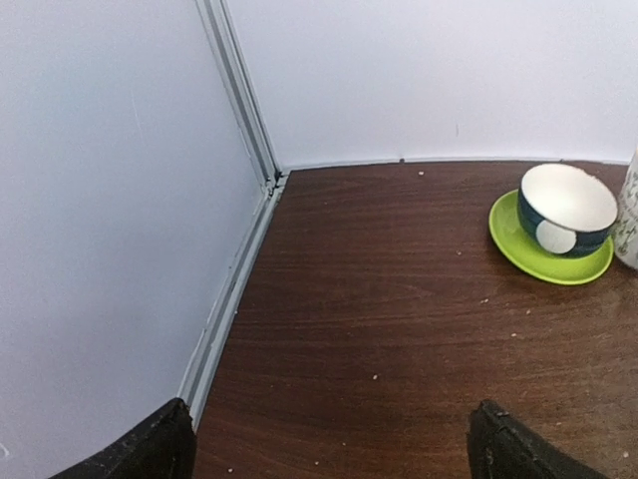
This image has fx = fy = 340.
Distance from the claw tips to the green saucer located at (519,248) is estimated at 30.1 cm.
